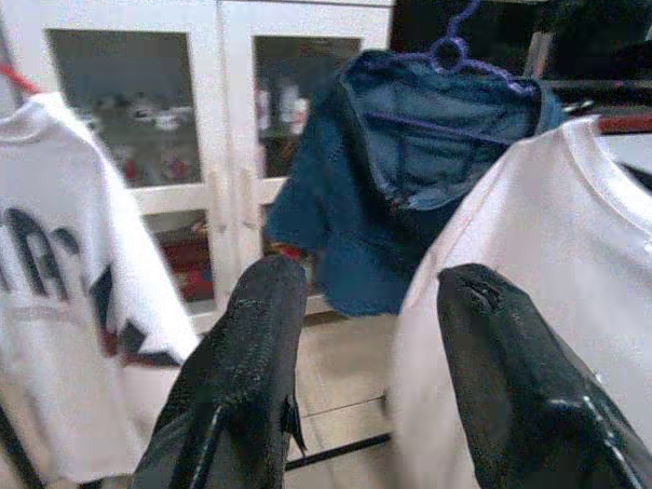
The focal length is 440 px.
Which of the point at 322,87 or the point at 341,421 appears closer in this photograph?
the point at 322,87

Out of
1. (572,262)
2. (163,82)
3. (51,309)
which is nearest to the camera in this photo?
(572,262)

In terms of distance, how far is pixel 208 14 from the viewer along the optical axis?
2.693 feet

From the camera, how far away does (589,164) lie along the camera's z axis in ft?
1.039

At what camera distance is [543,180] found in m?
0.356

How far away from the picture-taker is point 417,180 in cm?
58.8

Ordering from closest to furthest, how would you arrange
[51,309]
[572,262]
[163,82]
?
[572,262], [51,309], [163,82]

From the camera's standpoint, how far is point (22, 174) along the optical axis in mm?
388

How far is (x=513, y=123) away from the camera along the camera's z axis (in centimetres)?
51.3

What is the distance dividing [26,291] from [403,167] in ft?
1.501

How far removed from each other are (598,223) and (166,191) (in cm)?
83.9

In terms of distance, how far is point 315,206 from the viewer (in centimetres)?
64.1

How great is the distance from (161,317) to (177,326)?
0.050ft

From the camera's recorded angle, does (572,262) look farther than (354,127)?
No

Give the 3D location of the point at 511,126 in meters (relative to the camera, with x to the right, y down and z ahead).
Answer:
(0.219, -0.139, 0.515)

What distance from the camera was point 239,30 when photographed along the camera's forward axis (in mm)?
847

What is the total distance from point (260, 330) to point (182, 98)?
94.8 centimetres

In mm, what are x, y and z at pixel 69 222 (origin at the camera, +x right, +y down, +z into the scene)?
(-225, -19, 391)

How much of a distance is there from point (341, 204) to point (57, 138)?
0.354 metres

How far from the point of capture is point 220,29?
83.7 cm

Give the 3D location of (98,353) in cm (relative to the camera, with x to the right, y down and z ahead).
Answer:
(-24.1, 11.6, 47.1)

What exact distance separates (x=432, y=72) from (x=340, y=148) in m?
0.146
